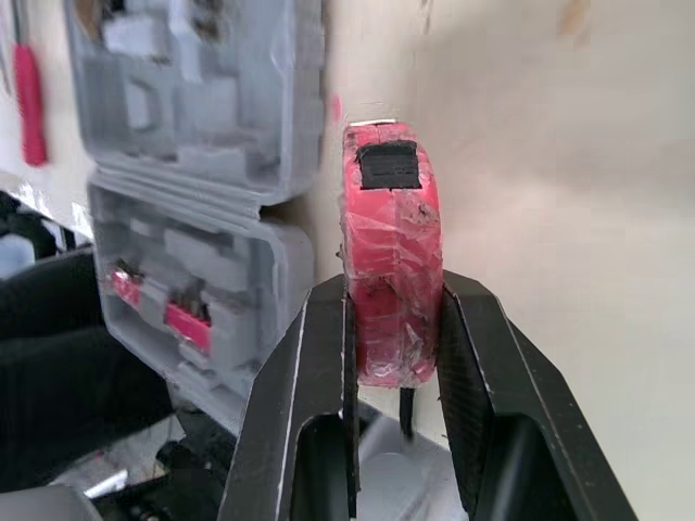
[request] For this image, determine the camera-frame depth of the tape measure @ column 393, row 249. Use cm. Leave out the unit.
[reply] 7.6
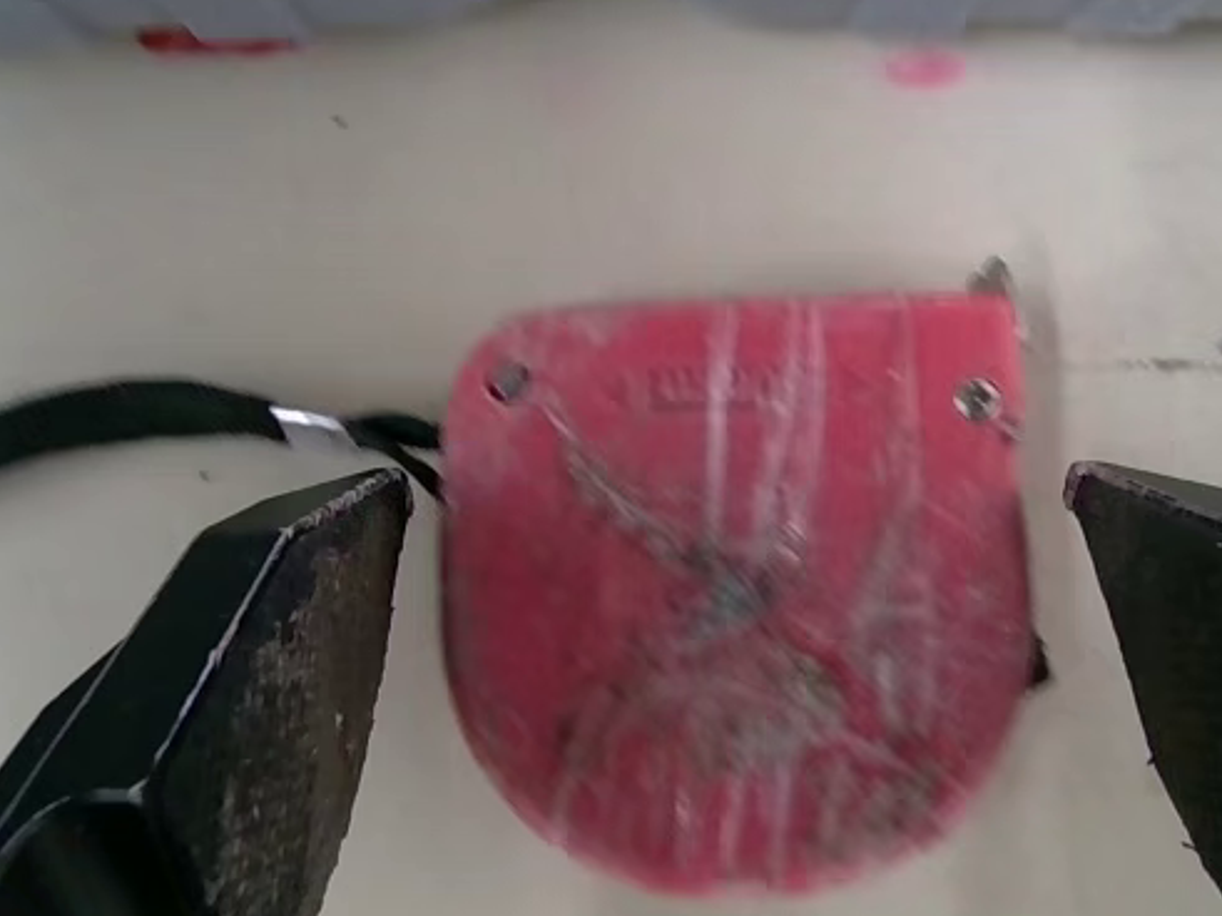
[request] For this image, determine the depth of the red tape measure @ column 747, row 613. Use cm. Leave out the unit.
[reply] 8.9
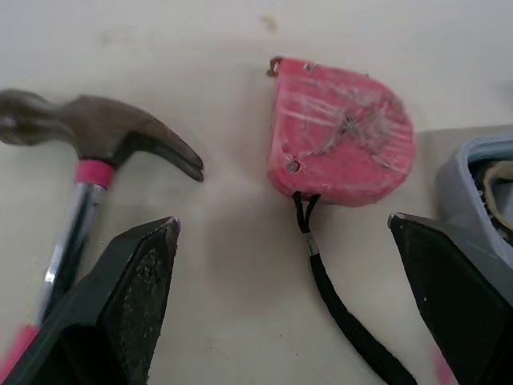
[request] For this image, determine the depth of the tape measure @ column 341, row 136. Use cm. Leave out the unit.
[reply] 12.1
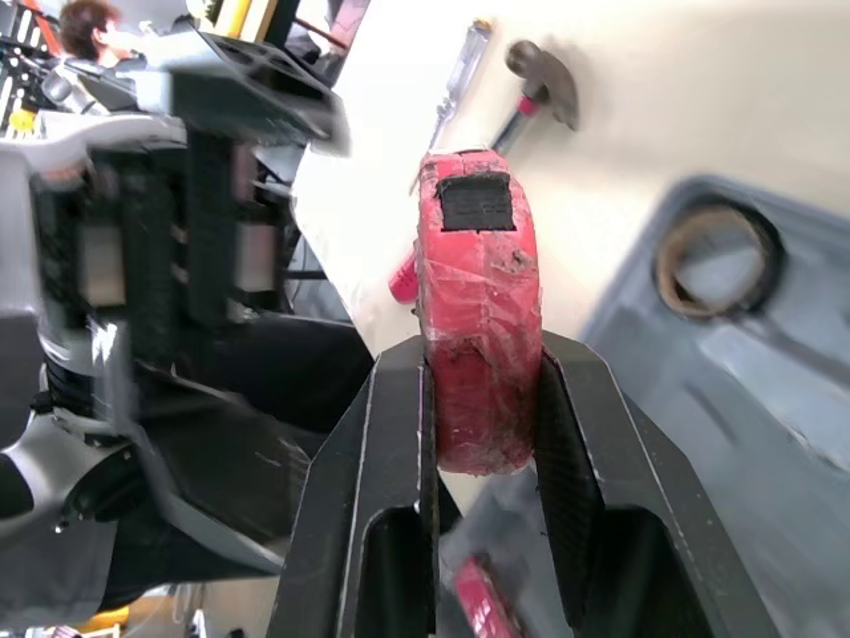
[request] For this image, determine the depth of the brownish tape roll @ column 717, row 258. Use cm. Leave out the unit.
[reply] 17.9
